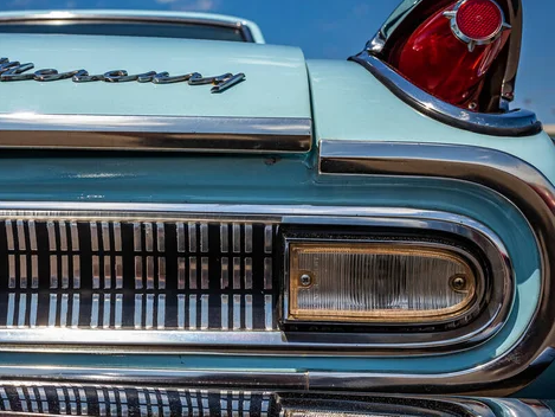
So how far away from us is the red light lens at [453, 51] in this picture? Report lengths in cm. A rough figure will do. approx. 112 cm
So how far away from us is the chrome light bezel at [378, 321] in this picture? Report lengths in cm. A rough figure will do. approx. 104 cm
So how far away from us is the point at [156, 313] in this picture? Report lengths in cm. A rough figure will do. approx. 106 cm
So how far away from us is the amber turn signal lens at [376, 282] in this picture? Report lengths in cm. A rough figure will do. approx. 104 cm
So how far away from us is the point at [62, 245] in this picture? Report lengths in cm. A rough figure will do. approx. 106 cm
